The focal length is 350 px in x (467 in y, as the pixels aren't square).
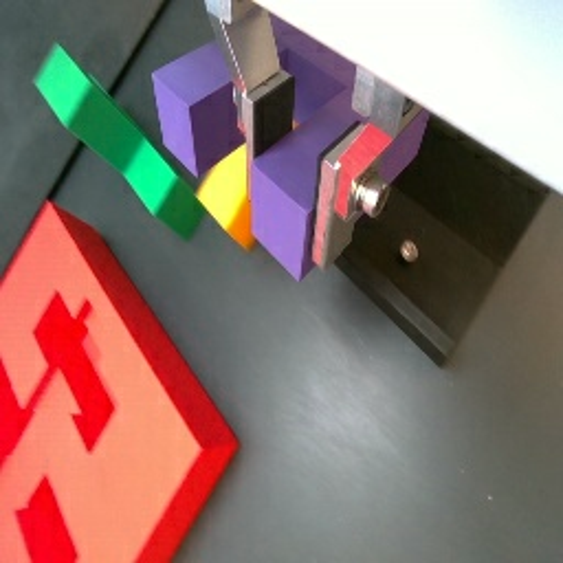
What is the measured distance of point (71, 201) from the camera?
15.02 inches

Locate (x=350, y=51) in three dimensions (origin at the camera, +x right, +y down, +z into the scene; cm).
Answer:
(1.7, -4.0, 7.9)

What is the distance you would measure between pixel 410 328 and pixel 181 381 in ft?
0.52

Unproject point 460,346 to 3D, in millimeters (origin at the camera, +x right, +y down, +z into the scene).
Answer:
(115, 29, 212)

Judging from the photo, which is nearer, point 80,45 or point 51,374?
point 51,374

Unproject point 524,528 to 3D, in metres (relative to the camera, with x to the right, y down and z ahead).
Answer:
(0.134, 0.099, 0.183)

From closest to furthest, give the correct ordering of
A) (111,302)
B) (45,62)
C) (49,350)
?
1. (111,302)
2. (49,350)
3. (45,62)

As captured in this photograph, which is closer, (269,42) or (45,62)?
(269,42)

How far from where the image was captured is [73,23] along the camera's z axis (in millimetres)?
361

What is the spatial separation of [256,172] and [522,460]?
0.19m

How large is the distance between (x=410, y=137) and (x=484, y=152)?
0.05m

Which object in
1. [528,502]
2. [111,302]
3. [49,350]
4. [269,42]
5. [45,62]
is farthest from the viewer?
[45,62]

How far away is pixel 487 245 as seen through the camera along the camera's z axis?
0.21m

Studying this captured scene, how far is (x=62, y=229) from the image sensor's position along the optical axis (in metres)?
0.29

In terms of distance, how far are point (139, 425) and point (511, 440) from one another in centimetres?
22.4

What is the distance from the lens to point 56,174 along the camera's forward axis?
38.5 centimetres

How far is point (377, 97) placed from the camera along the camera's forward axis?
4.22 inches

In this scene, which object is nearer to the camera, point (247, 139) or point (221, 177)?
point (247, 139)

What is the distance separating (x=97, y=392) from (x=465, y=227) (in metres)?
0.29

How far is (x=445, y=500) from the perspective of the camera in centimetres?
19.9

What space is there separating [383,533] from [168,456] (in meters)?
0.14

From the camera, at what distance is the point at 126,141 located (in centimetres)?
27.9

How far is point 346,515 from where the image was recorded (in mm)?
216
